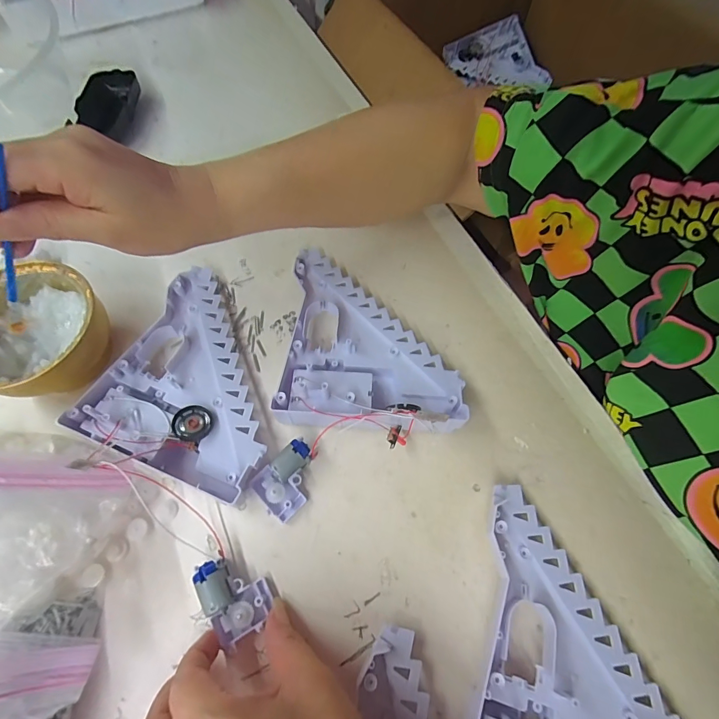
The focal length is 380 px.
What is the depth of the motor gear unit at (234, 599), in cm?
23.0
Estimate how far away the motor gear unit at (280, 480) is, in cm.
25.9
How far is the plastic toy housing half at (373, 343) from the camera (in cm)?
29.9
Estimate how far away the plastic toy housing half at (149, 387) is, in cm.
28.8
